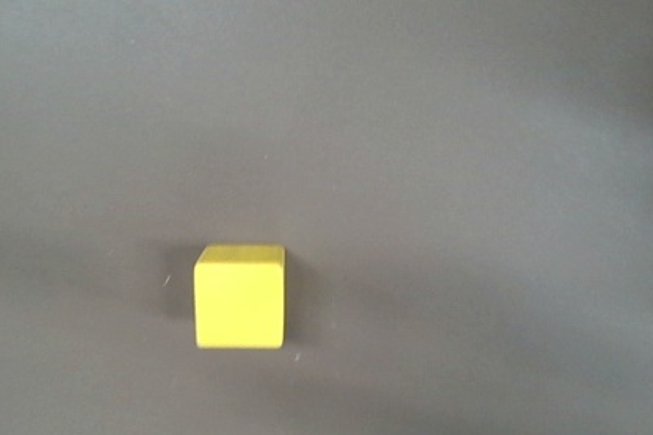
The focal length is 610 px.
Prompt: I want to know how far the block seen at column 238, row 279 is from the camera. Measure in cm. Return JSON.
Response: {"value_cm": 33.2}

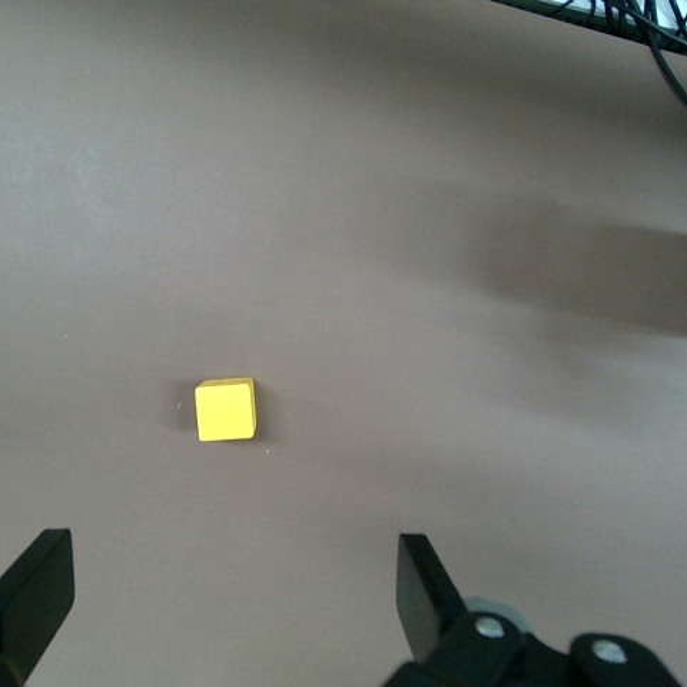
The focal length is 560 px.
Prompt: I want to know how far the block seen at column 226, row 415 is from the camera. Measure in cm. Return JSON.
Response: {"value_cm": 49.4}

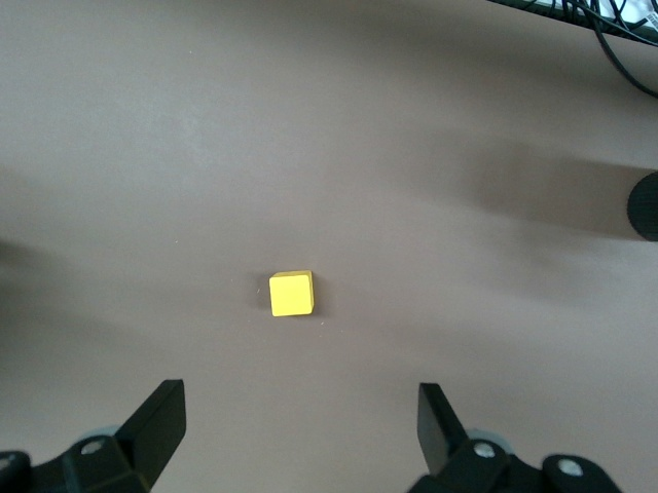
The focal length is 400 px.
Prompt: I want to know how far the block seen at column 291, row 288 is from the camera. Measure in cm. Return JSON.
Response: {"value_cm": 49.4}

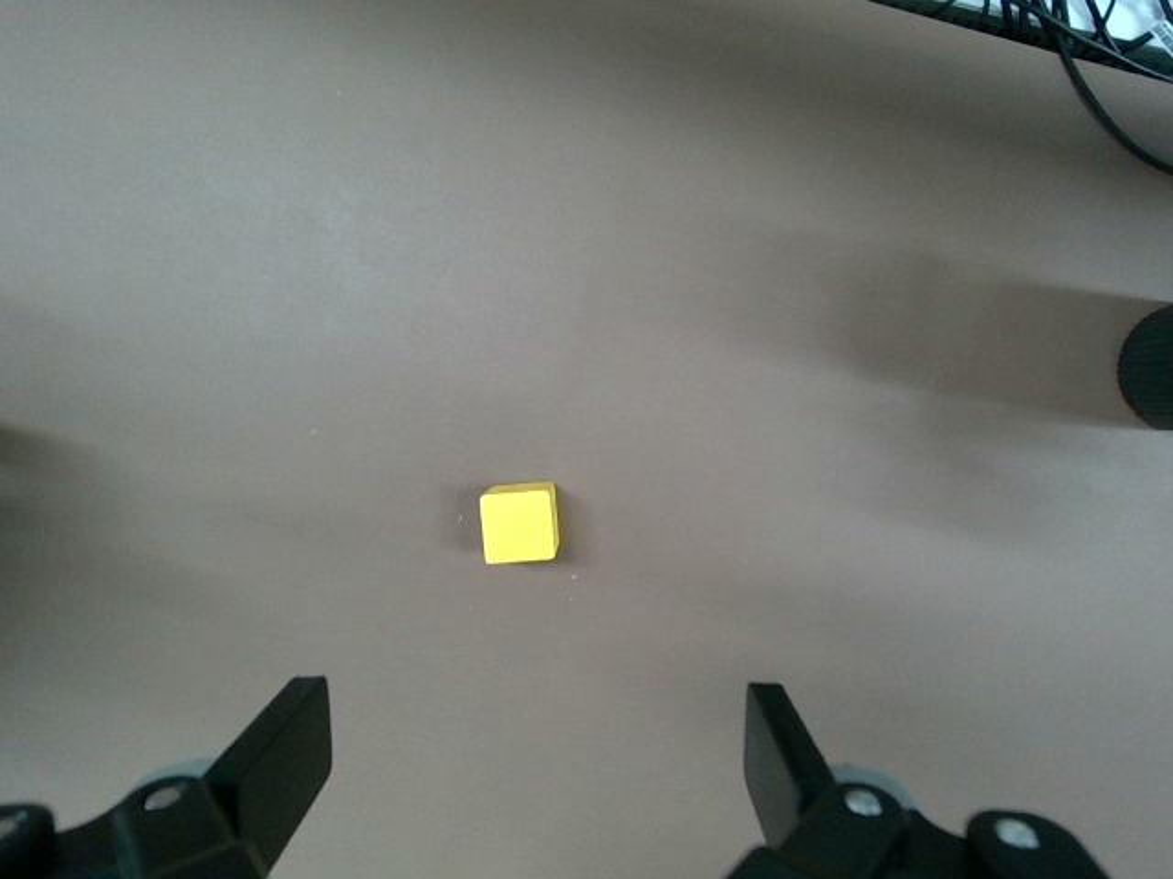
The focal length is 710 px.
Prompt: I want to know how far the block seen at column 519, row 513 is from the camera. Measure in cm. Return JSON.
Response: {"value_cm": 49.3}

